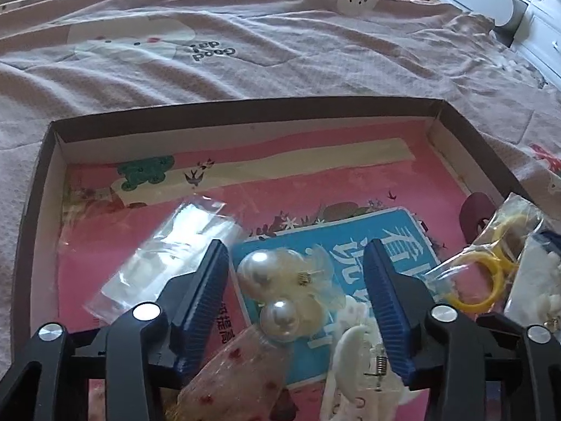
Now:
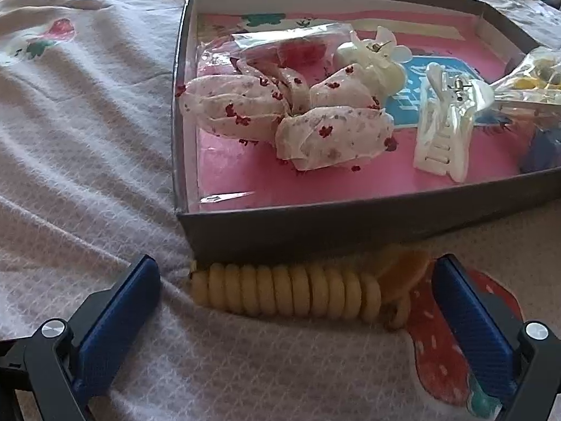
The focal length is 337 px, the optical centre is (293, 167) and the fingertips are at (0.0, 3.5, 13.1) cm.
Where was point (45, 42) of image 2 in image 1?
out of view
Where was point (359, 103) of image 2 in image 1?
[239, 420]
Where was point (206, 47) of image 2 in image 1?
[67, 244]
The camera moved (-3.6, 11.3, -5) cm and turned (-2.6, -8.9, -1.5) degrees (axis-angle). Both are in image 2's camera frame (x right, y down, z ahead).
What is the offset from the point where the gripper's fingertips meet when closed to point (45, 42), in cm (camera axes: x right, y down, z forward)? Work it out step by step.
Same point in image 1: out of view, so can't triangulate
Depth by eye ~ 20.7 cm
Right of the camera ~ -20.5 cm
Down from the camera ~ -10.3 cm
From the fingertips = (right, down, depth) - fingertips = (-20.5, -10.3, 20.7) - (0.0, 3.5, 13.1) = (-20.5, -13.8, 7.6) cm
Is that point where the fingertips would close? no
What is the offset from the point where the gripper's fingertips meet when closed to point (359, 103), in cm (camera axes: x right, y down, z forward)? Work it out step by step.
Same point in image 1: (239, 420)
Lens distortion: too large to triangulate
Depth by eye ~ 14.8 cm
Right of the camera = (x - centre x) * depth / focal length = (359 - 293) * 14.8 / 337 = 2.9 cm
Down from the camera = (y - centre y) * depth / focal length = (103 - 167) * 14.8 / 337 = -2.8 cm
From the fingertips = (right, down, depth) - fingertips = (2.9, -2.8, 14.8) - (0.0, 3.5, 13.1) = (2.9, -6.3, 1.7) cm
Is that point where the fingertips would close? no
